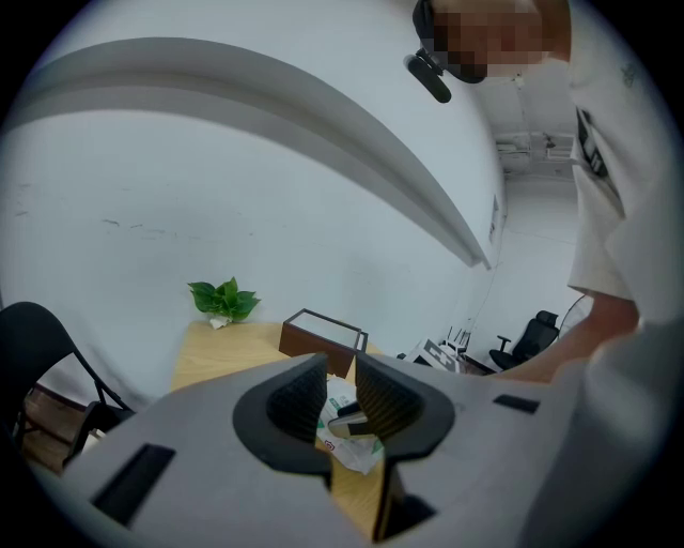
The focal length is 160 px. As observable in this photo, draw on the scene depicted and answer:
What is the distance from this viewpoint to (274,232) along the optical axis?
499 millimetres

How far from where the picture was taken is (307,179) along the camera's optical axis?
50.7cm

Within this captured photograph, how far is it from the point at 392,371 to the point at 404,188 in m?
0.90

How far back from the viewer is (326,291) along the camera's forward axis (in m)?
0.67

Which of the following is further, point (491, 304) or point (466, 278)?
point (491, 304)

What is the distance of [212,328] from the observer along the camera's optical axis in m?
0.41

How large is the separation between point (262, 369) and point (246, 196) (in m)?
0.51

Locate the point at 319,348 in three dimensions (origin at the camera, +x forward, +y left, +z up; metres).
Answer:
(0.392, 0.059, -0.194)

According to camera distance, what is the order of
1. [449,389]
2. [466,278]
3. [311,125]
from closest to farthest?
[449,389]
[311,125]
[466,278]

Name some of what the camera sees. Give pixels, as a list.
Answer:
- swivel chair (531,332)

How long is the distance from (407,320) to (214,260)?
1.17 m

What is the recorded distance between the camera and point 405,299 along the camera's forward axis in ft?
3.29

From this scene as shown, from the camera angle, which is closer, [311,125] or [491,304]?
[311,125]

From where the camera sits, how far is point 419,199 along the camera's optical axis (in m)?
0.85

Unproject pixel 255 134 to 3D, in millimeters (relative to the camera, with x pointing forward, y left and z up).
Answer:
(376, 269, 435)

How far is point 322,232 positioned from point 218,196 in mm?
364

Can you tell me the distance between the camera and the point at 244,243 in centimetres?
45.7

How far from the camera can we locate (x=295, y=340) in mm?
407
